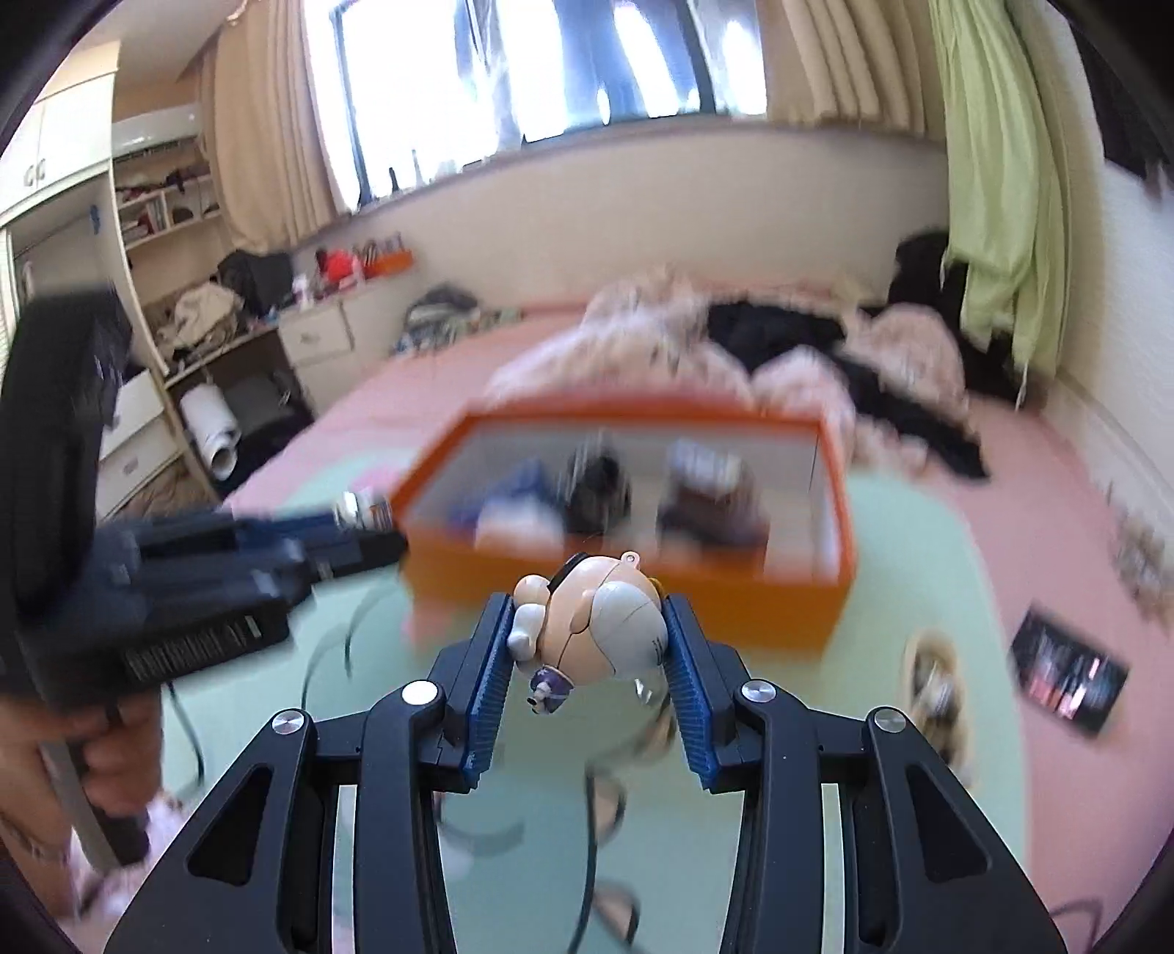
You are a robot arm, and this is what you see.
[request] Which is the more faraway one, the orange box near x=784, y=604 or the small cream toy figurine near x=588, y=624?
[reply] orange box
[request] What's the minimum gripper opening that fits around the small cream toy figurine near x=588, y=624 (cm)?
[reply] 3.8
